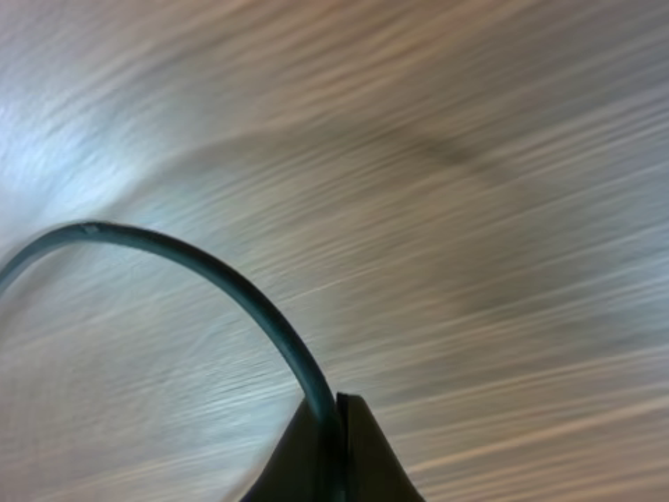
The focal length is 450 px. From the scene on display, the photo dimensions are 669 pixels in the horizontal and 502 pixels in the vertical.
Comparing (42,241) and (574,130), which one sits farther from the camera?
(42,241)

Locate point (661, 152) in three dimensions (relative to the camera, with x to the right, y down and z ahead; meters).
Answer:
(0.079, -0.024, 0.108)

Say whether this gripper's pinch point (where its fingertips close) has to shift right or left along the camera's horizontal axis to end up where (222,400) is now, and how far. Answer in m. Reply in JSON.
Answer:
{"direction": "left", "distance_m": 0.038}

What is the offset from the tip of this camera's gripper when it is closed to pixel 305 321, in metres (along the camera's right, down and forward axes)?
(-0.009, -0.013, 0.044)

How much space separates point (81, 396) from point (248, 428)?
0.061 metres

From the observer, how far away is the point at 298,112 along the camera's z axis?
0.114 m

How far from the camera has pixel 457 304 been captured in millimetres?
130

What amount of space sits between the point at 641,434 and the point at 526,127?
106 millimetres

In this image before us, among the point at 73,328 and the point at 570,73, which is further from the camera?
the point at 73,328

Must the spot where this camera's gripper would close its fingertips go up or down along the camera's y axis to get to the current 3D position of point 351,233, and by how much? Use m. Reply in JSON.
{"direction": "up", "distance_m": 0.039}

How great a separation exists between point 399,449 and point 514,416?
1.57 inches

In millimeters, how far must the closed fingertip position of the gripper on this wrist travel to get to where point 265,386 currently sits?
61

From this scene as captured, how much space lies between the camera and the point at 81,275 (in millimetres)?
141

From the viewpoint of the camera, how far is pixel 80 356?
0.154 meters

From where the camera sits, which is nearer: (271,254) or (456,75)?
(456,75)

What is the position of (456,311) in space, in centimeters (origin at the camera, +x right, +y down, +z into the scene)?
(3.6, 1.8, 13.1)

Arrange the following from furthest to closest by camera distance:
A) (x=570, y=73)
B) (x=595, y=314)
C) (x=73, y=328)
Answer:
(x=73, y=328), (x=595, y=314), (x=570, y=73)

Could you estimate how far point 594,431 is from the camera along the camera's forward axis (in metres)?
0.143

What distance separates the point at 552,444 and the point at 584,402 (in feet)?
0.062

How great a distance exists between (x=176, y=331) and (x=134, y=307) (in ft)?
0.049

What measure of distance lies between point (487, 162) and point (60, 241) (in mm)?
126

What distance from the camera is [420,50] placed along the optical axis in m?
0.106

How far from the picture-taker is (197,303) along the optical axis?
0.460 feet

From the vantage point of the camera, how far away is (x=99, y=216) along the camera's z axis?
0.132m

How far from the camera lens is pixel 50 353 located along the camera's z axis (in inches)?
6.09

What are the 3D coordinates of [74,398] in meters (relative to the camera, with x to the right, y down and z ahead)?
(-0.093, 0.053, 0.162)

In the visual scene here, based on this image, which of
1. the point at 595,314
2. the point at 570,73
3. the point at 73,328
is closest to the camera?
the point at 570,73
